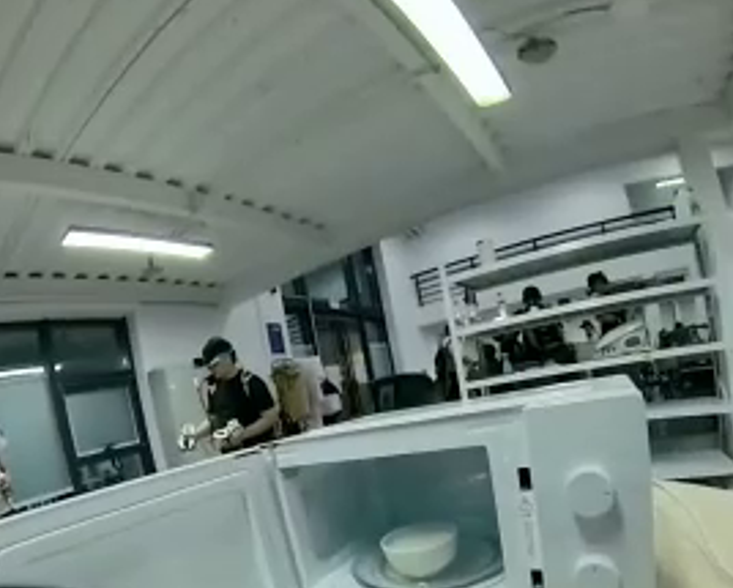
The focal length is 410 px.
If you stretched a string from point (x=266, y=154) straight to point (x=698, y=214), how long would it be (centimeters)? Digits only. 315
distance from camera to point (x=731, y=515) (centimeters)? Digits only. 46
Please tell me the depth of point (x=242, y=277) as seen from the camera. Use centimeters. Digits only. 526
